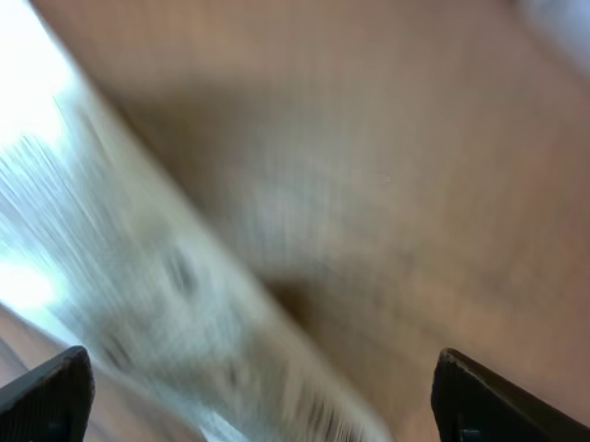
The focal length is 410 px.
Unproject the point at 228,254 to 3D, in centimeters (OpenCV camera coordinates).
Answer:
(-2.5, 1.3, 15.2)

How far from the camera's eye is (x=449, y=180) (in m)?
0.173

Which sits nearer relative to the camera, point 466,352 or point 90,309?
point 90,309

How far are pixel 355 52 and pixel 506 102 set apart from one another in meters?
0.068

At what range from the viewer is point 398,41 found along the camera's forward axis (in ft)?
0.537

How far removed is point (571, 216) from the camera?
18.8 centimetres

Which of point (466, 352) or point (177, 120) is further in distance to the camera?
point (466, 352)

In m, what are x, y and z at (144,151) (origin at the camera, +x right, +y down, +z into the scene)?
(-0.054, -0.025, 0.143)

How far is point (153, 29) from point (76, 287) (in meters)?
0.095

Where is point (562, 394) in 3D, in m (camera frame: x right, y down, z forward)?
(0.118, 0.077, 0.193)

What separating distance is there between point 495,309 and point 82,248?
0.167m

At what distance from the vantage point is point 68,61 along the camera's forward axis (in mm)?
134

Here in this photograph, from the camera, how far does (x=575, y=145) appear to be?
7.33 inches

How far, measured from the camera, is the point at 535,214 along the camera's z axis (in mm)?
183

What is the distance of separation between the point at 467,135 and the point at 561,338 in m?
0.100

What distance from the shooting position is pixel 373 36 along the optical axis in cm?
16.1

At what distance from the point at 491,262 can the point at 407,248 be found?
0.128ft

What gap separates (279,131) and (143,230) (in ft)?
0.203

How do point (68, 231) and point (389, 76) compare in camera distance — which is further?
point (389, 76)

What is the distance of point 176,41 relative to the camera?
143mm

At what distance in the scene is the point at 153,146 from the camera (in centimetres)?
14.4
